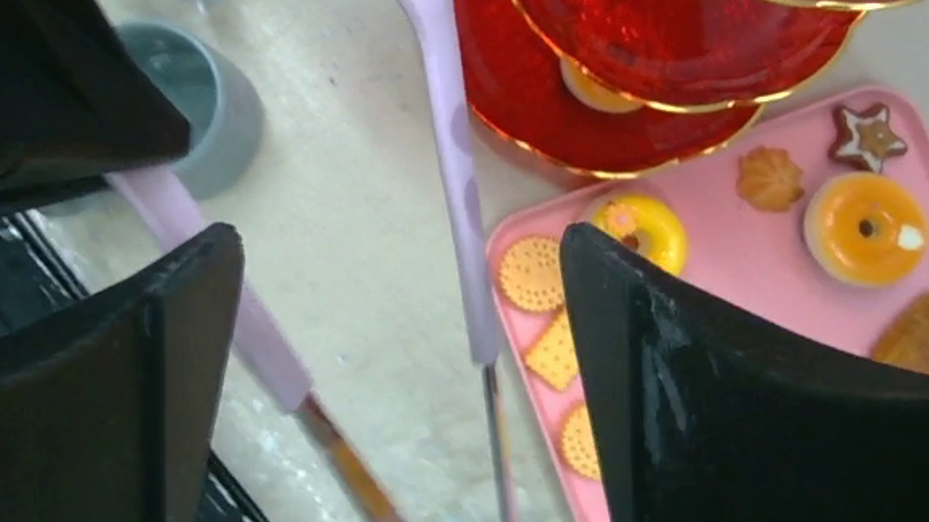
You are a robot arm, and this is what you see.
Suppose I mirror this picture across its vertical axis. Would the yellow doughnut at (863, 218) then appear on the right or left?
left
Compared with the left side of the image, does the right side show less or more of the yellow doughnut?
more
